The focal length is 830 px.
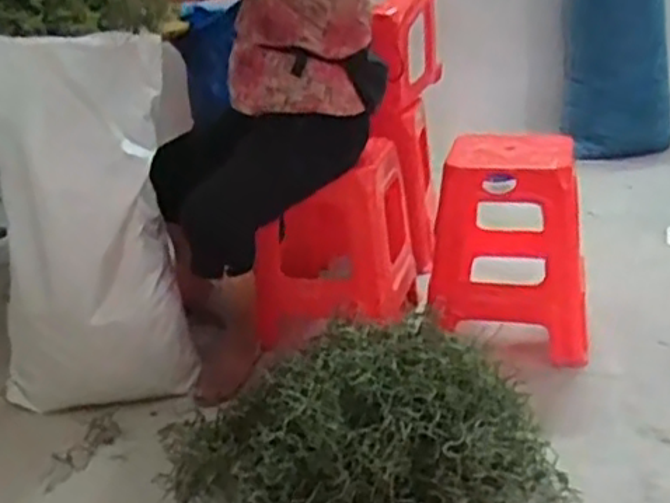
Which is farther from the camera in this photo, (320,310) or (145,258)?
(320,310)

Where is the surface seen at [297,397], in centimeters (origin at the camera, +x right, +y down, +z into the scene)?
(-6.1, 23.8, 135.6)

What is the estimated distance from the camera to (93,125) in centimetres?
154.4

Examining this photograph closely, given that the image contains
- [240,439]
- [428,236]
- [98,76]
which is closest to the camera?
[240,439]

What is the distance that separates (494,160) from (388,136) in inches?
12.86

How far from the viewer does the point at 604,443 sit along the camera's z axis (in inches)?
57.37

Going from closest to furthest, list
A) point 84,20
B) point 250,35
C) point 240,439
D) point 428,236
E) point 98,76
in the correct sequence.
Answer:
point 240,439, point 98,76, point 250,35, point 84,20, point 428,236

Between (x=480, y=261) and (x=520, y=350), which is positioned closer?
(x=520, y=350)

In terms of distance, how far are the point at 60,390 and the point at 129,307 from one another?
0.228 meters

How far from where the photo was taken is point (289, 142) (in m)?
1.713

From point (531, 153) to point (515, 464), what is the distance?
635mm

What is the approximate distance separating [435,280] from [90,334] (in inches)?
33.04

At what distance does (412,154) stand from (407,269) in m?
0.342

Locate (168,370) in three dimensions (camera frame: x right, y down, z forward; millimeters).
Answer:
(-341, 244, 1693)

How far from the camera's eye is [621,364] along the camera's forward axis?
5.480ft

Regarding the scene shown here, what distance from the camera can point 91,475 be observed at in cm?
151.2

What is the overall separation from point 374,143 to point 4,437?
3.250ft

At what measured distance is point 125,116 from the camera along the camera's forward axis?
1651 mm

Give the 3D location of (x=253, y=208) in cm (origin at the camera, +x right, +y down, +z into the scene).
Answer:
(-18.2, -9.7, 183.7)

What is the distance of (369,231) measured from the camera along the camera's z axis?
1.869 meters

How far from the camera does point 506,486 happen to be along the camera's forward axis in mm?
1331

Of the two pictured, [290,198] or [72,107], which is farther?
[290,198]

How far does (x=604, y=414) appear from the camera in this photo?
1527 mm
